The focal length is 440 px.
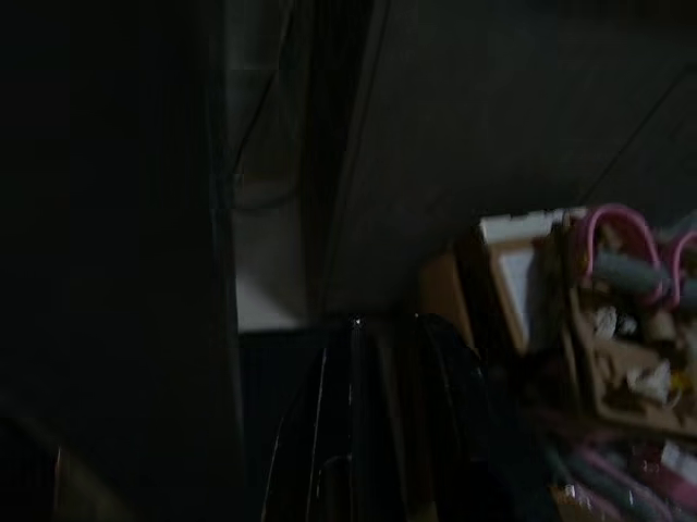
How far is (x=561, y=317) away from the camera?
611 millimetres

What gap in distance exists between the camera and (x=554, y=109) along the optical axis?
0.622 metres

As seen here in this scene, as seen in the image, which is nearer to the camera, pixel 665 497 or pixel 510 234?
pixel 665 497

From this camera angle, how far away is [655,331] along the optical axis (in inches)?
23.54

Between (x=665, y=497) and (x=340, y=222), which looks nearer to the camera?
(x=665, y=497)

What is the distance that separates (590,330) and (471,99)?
0.357 m

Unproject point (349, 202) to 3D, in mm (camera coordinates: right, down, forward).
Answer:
(2, -87, 707)

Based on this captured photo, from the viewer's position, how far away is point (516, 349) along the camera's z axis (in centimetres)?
64.5

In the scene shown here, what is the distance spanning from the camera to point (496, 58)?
54.9cm

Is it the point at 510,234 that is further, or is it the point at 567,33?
the point at 510,234

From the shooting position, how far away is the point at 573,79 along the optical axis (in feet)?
1.931

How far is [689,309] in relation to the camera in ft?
1.976

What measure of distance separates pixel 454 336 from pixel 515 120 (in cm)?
61.8

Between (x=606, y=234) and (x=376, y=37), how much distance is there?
1.406 feet

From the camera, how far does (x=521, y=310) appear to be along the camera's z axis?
66.7cm

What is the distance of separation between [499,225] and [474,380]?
67.4cm

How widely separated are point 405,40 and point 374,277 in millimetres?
465

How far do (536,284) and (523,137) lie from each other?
227 mm

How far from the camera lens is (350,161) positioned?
646 millimetres

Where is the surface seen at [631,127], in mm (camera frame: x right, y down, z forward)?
(438, -199, 670)

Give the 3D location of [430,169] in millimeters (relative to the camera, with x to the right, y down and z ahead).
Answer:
(129, -136, 678)
